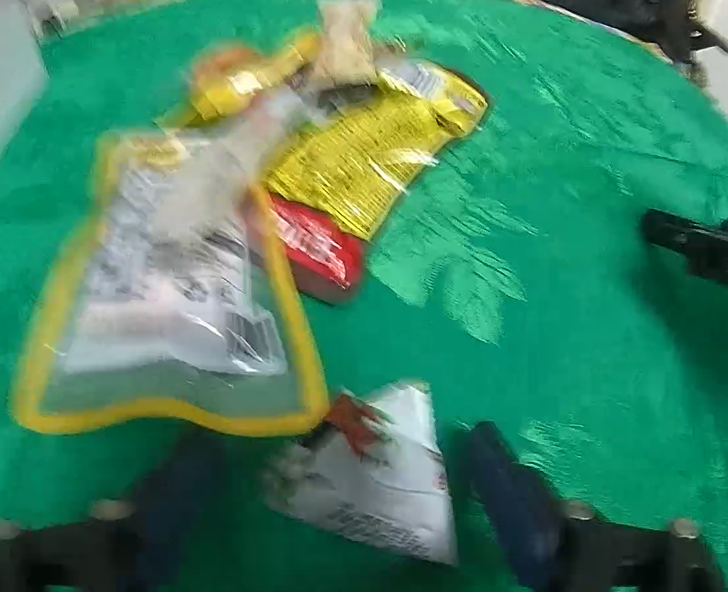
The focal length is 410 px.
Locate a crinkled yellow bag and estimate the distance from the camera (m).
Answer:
(371, 151), 0.183 m

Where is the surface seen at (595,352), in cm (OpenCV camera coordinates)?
(9.7, 2.2, 14.9)

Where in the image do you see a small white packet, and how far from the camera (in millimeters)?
(377, 481), 84 millimeters

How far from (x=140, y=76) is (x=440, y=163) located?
0.818ft

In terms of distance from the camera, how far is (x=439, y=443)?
126 millimetres

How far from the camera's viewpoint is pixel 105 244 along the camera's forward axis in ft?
0.415

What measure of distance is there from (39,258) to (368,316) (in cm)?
16.5

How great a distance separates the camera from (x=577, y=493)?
0.117m

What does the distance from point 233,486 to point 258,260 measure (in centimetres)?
7.7

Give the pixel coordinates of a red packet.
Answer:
(315, 250)

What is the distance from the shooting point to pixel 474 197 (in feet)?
0.631

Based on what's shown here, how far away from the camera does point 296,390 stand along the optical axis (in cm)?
11.9

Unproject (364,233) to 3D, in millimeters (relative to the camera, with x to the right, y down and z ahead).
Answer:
(0, -26, 167)

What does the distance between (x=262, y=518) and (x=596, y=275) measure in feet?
0.571

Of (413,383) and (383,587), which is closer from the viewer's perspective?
(383,587)

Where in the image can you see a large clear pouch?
[166, 290]

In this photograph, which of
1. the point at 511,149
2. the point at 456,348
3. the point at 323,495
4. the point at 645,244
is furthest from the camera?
the point at 511,149

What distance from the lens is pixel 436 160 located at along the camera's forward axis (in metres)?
0.206

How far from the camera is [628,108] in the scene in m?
0.297

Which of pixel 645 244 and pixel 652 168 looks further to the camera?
pixel 652 168

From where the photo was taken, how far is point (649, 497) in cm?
11.5
